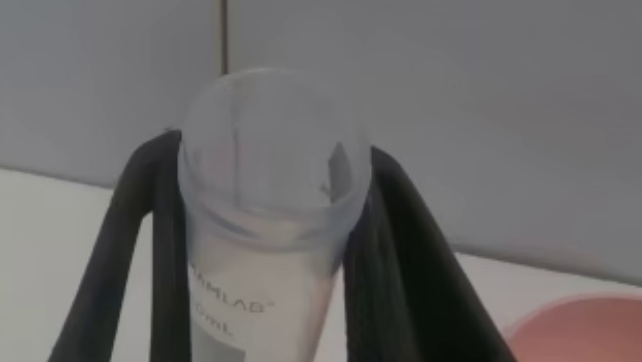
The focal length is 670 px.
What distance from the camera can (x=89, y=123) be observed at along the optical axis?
41.5 centimetres

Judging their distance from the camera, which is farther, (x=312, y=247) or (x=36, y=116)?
(x=36, y=116)

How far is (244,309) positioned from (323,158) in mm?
29

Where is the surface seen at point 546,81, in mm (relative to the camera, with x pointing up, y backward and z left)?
(47, -345, -106)

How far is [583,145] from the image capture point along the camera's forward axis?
37.0 centimetres

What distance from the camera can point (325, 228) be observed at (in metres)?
0.106

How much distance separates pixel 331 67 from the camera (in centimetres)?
35.7

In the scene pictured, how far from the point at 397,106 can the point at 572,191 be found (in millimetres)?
109

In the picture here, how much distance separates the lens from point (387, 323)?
8.9 cm

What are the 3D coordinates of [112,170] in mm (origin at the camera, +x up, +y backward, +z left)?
(7, -443, 142)

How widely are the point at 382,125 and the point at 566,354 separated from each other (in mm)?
146

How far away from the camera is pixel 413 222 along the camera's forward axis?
10.4 cm

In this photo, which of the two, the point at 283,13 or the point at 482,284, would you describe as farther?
the point at 482,284

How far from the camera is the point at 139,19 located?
352 mm

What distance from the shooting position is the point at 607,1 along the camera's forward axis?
1.021 feet

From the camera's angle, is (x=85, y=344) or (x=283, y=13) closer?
(x=85, y=344)

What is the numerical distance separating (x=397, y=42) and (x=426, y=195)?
0.356 ft
